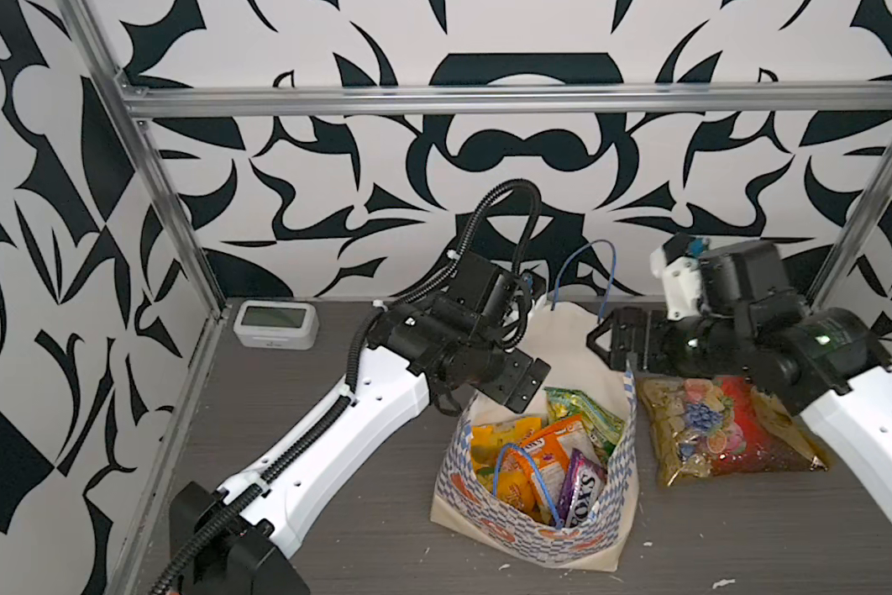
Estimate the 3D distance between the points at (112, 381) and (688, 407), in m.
0.884
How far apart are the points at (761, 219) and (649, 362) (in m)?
0.657
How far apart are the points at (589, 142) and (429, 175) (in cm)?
27.0
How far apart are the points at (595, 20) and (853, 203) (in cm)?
57.6
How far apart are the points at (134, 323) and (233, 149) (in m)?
0.321
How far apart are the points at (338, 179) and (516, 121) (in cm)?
31.7
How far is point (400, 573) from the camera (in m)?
0.899
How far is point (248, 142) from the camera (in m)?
1.025
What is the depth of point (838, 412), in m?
0.477
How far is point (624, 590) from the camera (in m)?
0.885
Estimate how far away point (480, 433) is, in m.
0.996
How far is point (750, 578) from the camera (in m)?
0.885
